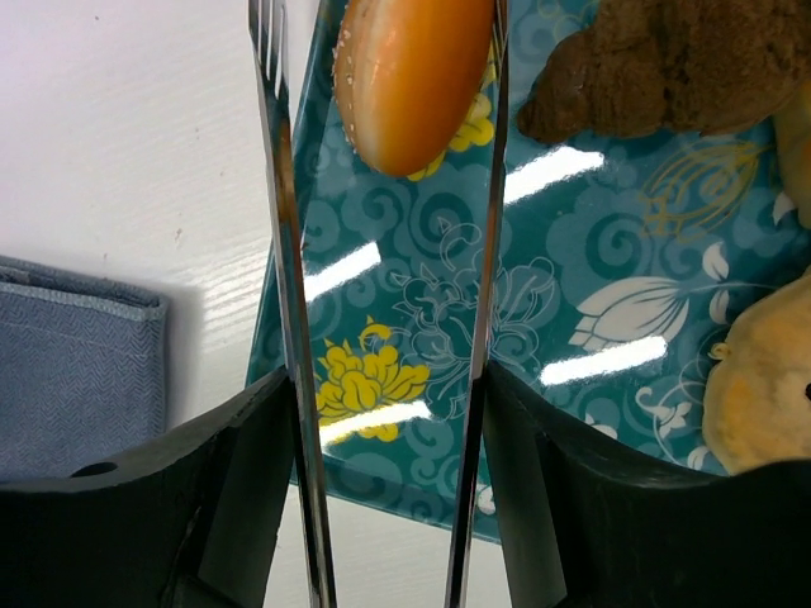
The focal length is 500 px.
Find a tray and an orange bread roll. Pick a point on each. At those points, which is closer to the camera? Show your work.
Tray: at (417, 329), depth ≈ 21.7 cm
Orange bread roll: at (411, 70), depth ≈ 15.1 cm
Comparison: 15.1 < 21.7
Answer: orange bread roll
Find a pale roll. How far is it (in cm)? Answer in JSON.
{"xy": [760, 380], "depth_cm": 18.5}
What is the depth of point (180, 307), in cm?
22.7
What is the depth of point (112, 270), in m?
0.226
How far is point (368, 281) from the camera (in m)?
0.215
